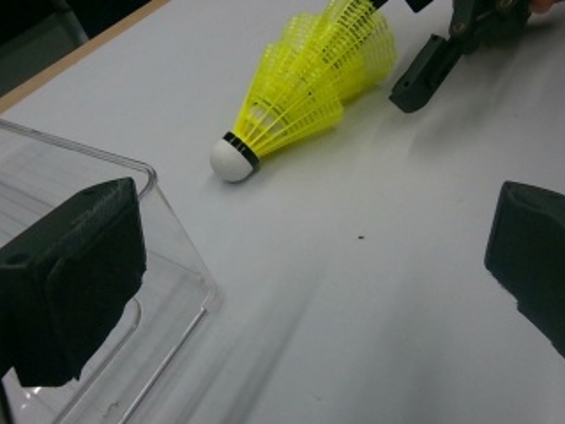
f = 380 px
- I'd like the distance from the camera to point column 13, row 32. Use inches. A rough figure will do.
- 58in
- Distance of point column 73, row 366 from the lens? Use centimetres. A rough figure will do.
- 7cm
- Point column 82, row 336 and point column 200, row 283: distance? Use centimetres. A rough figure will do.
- 11cm
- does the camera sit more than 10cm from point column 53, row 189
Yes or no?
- Yes
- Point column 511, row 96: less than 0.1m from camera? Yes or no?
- No
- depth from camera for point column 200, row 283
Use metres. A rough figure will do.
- 0.19m
